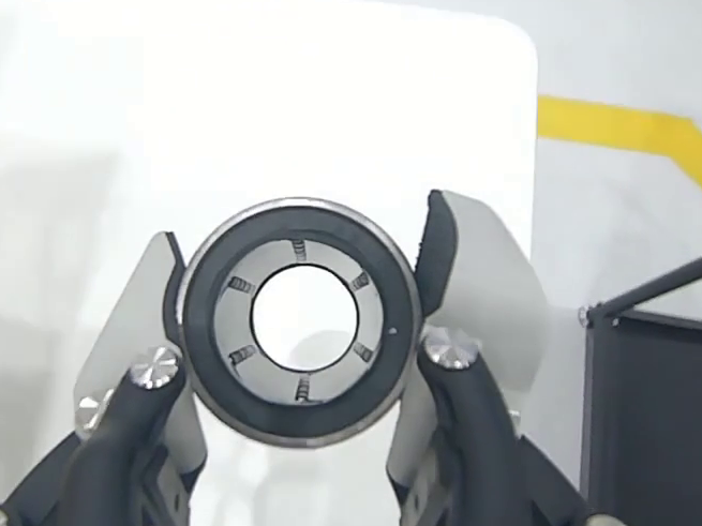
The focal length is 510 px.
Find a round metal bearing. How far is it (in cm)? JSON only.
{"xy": [272, 402], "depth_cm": 10.6}
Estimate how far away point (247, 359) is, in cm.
10.9
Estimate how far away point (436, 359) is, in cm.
8.8
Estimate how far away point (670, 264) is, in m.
0.927
